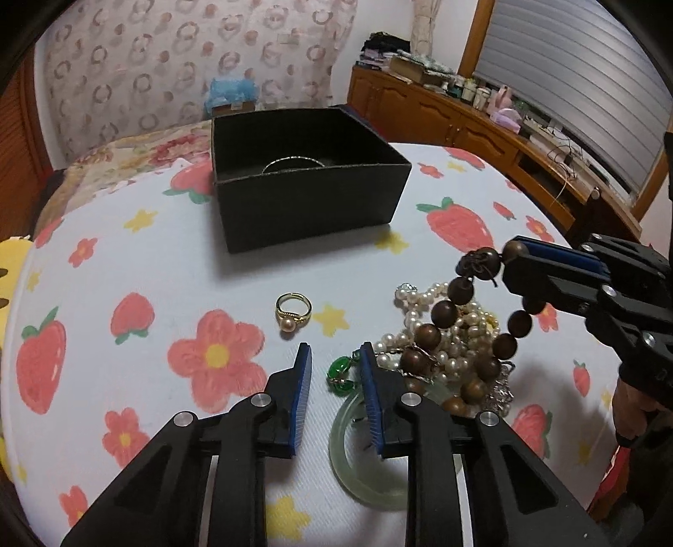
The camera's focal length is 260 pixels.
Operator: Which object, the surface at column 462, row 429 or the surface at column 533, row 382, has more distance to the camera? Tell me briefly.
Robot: I think the surface at column 533, row 382.
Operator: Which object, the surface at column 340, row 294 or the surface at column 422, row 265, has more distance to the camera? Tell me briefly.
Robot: I think the surface at column 422, row 265.
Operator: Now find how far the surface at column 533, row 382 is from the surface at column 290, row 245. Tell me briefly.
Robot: I'd say 205 millimeters.
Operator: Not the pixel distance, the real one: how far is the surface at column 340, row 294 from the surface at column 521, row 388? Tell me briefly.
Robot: They're about 144 millimeters apart.
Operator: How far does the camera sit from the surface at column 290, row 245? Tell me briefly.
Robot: I'd estimate 175 millimeters.
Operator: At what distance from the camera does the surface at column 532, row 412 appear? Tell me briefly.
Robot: Depth: 125 millimeters.
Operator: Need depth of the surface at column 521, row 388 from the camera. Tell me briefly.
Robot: About 135 millimeters.
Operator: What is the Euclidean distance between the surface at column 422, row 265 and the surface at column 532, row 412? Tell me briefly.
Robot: roughly 140 millimeters
